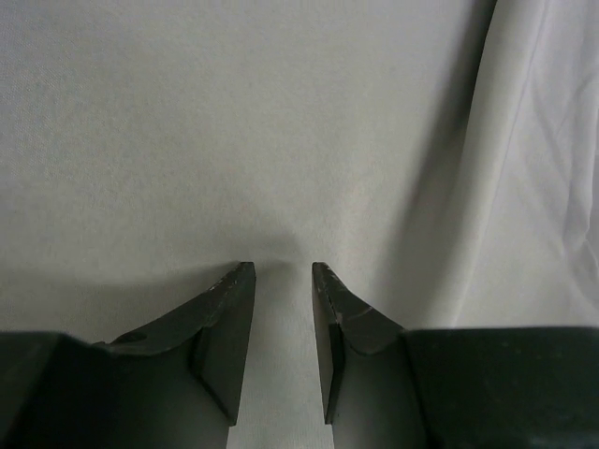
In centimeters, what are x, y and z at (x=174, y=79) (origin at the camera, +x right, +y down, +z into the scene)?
(-4.6, -5.4, 13.1)

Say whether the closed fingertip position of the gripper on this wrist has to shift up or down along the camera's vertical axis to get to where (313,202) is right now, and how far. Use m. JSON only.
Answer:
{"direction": "up", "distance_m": 0.028}

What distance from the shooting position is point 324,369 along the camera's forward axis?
111 mm

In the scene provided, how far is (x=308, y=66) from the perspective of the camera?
0.160 m

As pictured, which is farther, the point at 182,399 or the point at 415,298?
the point at 415,298

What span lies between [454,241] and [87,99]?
18.2 cm

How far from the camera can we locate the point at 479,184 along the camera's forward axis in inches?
8.05

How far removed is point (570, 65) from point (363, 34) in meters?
0.201

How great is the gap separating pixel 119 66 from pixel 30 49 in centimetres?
2.4

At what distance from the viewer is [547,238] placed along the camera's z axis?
0.885 feet

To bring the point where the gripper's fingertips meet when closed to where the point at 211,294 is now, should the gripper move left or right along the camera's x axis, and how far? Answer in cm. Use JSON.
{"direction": "left", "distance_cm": 2.0}

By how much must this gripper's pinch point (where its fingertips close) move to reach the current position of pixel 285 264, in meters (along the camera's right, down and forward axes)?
(-0.001, -0.001, 0.011)

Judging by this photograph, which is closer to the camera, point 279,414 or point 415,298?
point 279,414

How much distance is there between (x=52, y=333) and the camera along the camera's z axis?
3.4 cm

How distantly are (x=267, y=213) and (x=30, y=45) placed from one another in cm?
9.5

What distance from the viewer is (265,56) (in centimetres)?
14.9

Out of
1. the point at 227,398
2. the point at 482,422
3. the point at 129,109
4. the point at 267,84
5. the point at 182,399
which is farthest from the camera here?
the point at 267,84

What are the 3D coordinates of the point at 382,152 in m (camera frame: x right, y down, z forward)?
(0.041, -0.039, 0.187)

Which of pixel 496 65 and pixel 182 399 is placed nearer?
pixel 182 399

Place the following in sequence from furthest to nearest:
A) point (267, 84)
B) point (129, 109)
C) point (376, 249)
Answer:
point (376, 249) → point (267, 84) → point (129, 109)

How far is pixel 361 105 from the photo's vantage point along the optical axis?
17.7cm

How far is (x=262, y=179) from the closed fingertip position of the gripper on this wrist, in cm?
3.9

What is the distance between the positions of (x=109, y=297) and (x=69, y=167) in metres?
0.045

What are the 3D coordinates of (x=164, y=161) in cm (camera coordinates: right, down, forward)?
(-4.9, -2.4, 13.1)

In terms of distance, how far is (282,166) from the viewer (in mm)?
156

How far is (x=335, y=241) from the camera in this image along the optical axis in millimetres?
174

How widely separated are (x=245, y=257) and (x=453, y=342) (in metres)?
0.122
